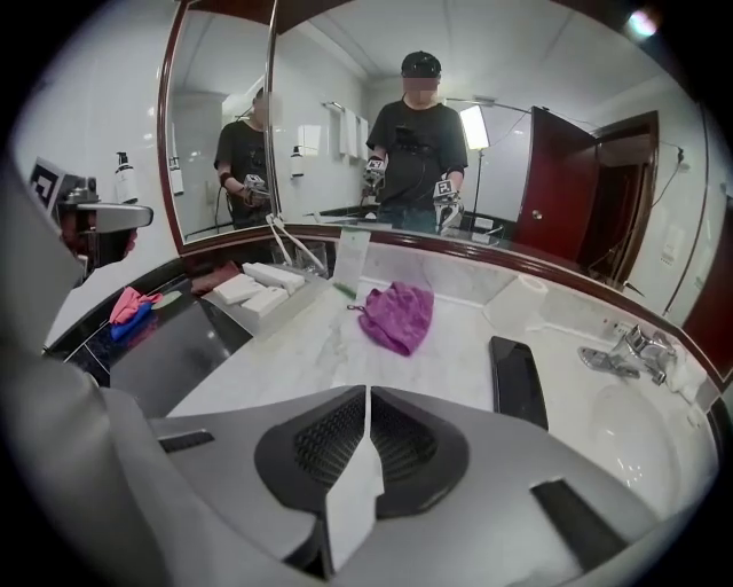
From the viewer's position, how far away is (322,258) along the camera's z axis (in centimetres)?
44.6

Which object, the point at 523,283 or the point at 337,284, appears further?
the point at 337,284

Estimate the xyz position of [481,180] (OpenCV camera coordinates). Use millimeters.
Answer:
(1248, -1290, 1487)

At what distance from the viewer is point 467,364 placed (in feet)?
0.779

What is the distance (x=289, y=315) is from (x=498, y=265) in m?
0.430

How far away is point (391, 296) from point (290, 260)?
0.334 metres

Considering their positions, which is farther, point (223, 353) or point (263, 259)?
point (263, 259)

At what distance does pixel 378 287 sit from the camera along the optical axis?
1.399ft

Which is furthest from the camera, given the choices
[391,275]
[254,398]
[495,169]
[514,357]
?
[495,169]

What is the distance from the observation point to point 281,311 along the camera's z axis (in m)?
0.291

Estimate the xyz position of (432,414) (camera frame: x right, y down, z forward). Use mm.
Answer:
(30, 54, 68)

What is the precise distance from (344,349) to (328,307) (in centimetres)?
11.7

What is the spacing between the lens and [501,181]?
1.410 meters

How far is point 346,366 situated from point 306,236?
1.269ft

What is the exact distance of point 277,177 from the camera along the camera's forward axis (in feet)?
2.313

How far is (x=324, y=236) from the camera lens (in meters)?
0.445

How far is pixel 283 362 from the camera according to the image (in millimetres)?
238

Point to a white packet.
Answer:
[355,494]
